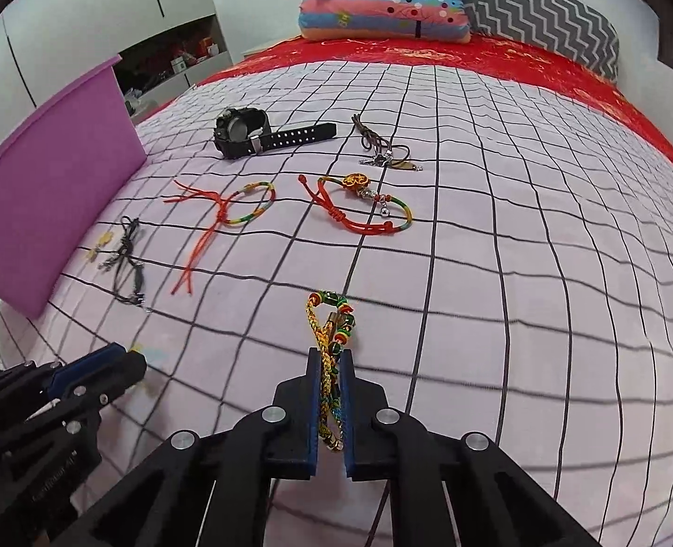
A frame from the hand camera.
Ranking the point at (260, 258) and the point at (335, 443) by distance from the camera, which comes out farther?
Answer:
the point at (260, 258)
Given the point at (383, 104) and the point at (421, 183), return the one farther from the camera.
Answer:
the point at (383, 104)
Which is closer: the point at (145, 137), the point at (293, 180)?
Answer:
the point at (293, 180)
